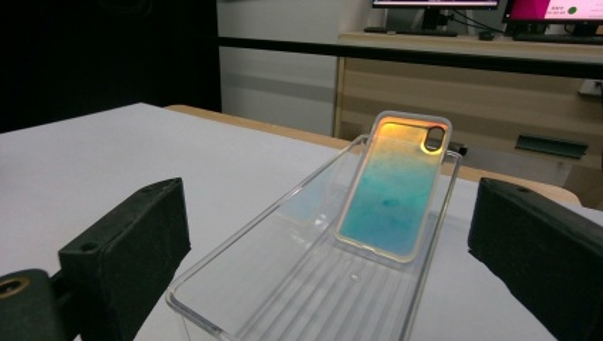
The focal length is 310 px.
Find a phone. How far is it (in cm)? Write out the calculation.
Location: (386, 208)
Endpoints: (358, 171), (431, 192)
Size in the image = √((431 − 358)² + (192 − 171)²) = 76 px
True size ≈ 6.8 cm
Depth = focal length × true size ÷ size in the image = 310 × 6.8 ÷ 76 = 27.7 cm
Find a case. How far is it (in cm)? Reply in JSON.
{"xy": [279, 287], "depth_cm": 22.9}
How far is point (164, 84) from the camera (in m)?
1.47
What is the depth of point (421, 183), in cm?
27.8
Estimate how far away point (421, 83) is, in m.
1.33
